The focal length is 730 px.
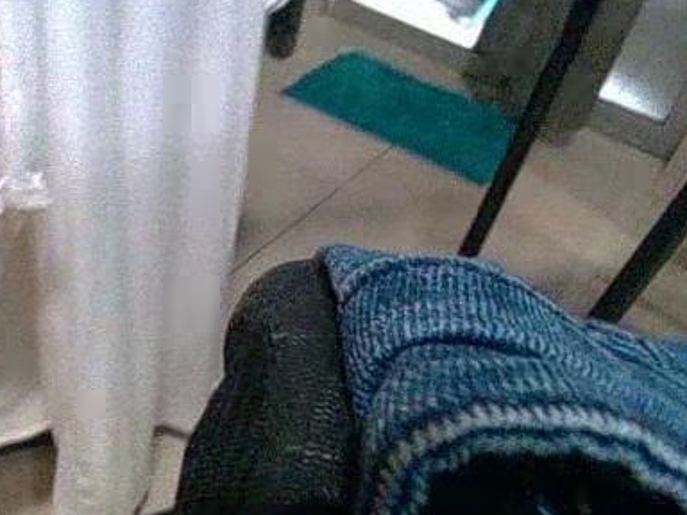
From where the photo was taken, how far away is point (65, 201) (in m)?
0.396

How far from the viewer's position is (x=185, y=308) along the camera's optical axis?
27.04 inches

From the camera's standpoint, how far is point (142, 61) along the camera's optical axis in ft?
1.424

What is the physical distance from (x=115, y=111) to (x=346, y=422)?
0.395m

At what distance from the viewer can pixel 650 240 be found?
0.688 m

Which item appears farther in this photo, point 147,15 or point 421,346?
point 147,15

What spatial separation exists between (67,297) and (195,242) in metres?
0.211

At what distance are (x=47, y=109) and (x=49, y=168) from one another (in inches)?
1.37

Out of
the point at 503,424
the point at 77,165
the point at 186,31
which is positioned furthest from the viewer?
the point at 186,31

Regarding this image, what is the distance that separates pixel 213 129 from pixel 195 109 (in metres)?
0.035

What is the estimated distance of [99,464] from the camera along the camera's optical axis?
558 mm

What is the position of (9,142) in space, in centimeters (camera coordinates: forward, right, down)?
(34.9, -16.7, -5.8)

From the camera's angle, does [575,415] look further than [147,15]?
No

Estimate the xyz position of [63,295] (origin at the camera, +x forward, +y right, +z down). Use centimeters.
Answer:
(44.5, -17.7, 2.4)

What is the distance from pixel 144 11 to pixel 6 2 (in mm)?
115

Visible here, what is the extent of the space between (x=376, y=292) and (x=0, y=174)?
33.6 cm

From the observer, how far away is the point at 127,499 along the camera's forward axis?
0.619 meters

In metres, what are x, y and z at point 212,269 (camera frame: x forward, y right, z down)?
(0.696, -0.128, 0.011)

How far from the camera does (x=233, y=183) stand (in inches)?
26.63

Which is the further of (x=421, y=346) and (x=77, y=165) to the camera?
(x=77, y=165)

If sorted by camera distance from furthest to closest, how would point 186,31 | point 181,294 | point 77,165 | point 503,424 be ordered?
point 181,294, point 186,31, point 77,165, point 503,424

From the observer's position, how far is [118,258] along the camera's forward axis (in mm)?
470

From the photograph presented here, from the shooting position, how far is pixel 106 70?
39.4 centimetres
